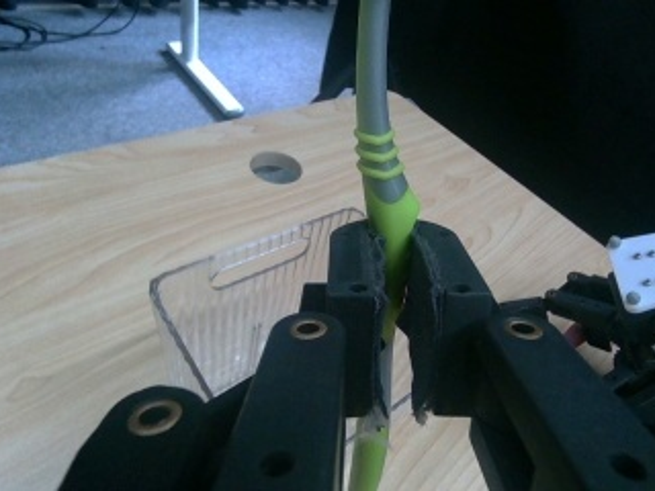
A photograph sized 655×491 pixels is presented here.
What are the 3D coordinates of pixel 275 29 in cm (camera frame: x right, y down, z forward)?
(-24.5, -102.3, 211.2)

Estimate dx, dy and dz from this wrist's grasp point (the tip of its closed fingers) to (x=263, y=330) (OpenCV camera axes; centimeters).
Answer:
(-5.1, 4.0, 14.0)

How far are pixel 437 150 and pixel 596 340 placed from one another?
0.281 meters

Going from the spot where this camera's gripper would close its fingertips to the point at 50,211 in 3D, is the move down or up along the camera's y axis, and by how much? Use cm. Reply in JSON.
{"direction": "up", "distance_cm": 3.3}

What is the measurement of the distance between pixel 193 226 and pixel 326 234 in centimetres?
16.5

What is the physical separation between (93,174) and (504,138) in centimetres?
112.0

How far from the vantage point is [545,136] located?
1126mm

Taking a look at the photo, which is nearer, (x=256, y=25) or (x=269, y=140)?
(x=269, y=140)

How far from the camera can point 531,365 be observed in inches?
2.45

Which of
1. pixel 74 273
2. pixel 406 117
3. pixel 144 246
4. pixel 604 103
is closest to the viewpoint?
pixel 74 273

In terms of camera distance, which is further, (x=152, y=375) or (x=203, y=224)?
(x=203, y=224)

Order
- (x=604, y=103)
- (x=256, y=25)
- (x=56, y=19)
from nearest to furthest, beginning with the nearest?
(x=604, y=103) < (x=56, y=19) < (x=256, y=25)

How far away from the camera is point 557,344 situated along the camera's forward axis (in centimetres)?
6.6

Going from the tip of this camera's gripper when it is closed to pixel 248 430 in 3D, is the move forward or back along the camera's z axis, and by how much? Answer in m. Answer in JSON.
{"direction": "back", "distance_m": 0.060}

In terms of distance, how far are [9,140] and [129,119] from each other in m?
0.315

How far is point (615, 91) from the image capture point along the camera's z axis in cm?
97.5

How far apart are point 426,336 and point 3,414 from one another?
0.837ft

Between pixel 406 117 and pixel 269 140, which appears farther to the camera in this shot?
pixel 406 117

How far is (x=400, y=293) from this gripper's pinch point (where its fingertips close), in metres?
0.007

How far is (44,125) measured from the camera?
1285mm

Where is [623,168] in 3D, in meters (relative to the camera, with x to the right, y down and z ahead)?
(0.695, -0.181, 1.007)

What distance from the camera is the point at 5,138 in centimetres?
121.8

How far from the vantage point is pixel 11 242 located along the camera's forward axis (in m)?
0.312

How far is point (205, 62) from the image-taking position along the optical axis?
1743 millimetres

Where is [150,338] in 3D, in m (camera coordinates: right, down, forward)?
(-0.112, 0.059, 0.286)

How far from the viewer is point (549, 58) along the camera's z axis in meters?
1.062

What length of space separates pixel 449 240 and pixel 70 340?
0.851ft
